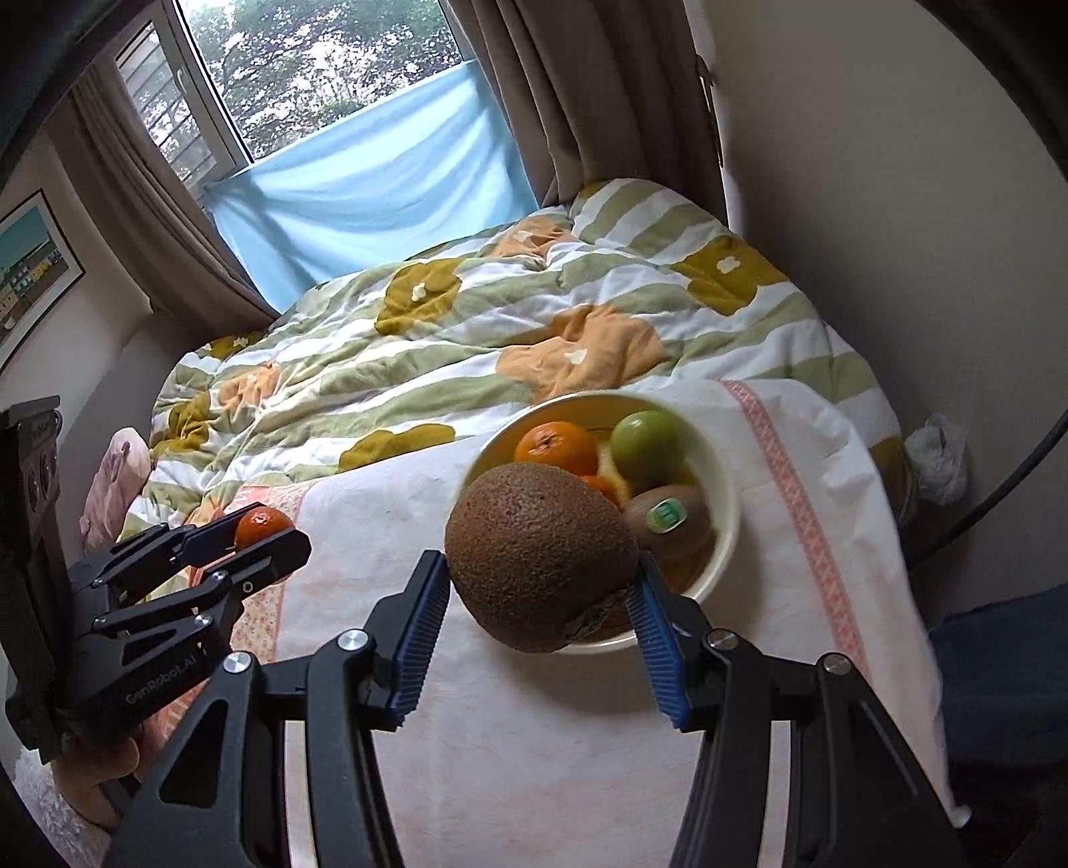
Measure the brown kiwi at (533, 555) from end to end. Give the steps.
Real size ≈ 4.8 cm
Edges: (478, 621), (590, 488)
Size in pixels = √((590 - 478)² + (621 - 488)²) = 174 px
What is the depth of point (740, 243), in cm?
70.8
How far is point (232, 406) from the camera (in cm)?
91.0
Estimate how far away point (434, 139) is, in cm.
102.6
